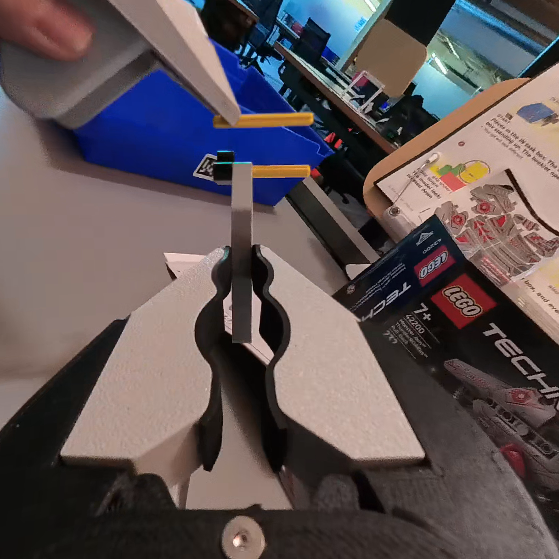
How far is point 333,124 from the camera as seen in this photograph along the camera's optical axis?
2.044 m

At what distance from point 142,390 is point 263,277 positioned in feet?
0.184

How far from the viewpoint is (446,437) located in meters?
0.070

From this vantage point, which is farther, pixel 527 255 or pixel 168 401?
pixel 527 255

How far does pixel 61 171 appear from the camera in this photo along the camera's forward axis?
27.9 cm

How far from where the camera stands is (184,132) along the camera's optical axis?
1.084ft

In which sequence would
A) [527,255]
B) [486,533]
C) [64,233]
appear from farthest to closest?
[527,255], [64,233], [486,533]

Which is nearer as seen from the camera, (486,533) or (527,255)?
(486,533)

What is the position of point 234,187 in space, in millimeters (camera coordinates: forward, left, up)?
(140, 18, 35)

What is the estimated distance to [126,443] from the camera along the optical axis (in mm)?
63

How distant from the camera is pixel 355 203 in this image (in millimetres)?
2729

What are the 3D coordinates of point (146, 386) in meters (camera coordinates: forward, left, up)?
(0.073, 0.028, -0.022)

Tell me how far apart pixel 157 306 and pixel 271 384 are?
1.55 inches

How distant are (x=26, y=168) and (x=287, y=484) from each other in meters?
0.281

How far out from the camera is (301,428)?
69 millimetres

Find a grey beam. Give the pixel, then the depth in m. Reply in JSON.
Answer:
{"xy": [241, 247], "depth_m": 0.137}

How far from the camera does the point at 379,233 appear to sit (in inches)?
36.45

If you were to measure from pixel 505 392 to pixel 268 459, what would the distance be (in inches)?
6.88
